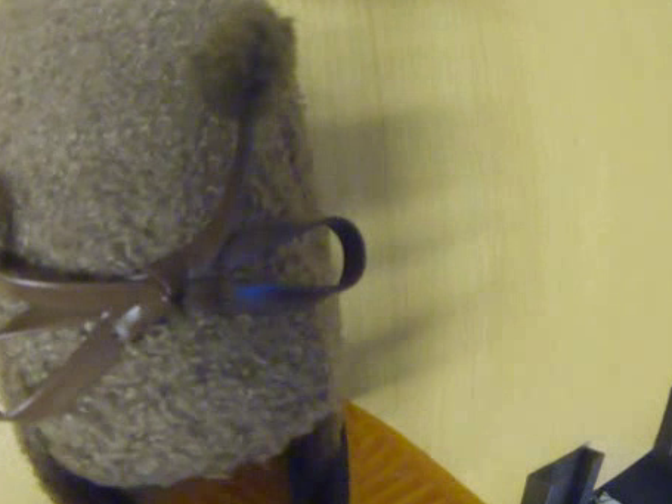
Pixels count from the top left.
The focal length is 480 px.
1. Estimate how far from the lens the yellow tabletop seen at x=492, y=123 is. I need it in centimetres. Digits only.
20.5
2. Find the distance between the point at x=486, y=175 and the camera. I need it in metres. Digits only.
0.205
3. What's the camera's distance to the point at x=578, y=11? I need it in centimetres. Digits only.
23.0
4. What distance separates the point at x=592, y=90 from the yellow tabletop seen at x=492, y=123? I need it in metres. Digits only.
0.090
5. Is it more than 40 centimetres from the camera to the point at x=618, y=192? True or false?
false
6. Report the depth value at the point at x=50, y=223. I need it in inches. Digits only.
3.0
